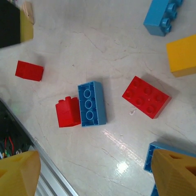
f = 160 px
State whether the flat red brick near [147, 97] appears left or right of the gripper.
=> Hmm, right.
State whether the yellow brick near [192, 53] appears left or right of the gripper.
=> Hmm, right.
How far left or right should I steer the arm to line up with the blue brick near [91, 104]?
=> Something like 0.3 cm to the left.
How far forward until the jaws are level with the flat red brick near [147, 97]?
=> Close to 10.3 cm.
Tell me the distance between the camera and the yellow brick near [192, 53].
=> 15.4 cm or so.
